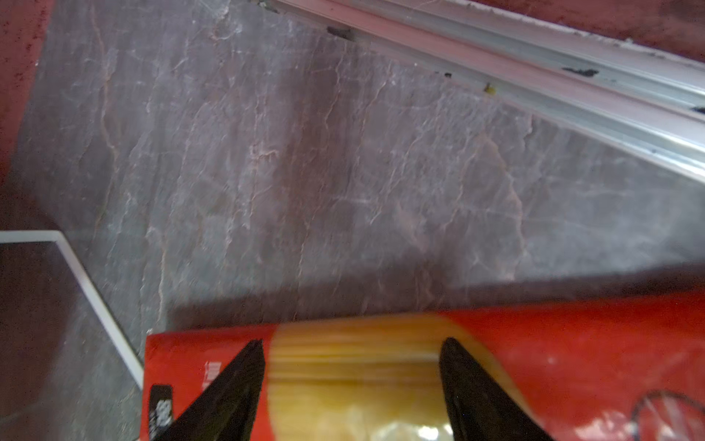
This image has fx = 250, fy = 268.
The spot at pixel (315,262) vs the loose red pack @ (572,344): is the first one farther from the camera? (Y/N)

Y

How far is the spot at pixel (257,247) away from the loose red pack @ (572,344) in cm?

Roughly 15.5 cm

What's the spatial distance between the spot at pixel (468,117) and the spot at pixel (409,206) in cm?

Roughly 4.8 cm

If I'm looking through this camera, how far away is the spot at pixel (468,117) in cm?

Roughly 11.9 cm

Estimate the real-world distance between the spot at pixel (255,173) and the spot at pixel (360,358). Use cm.

Roughly 12.0 cm

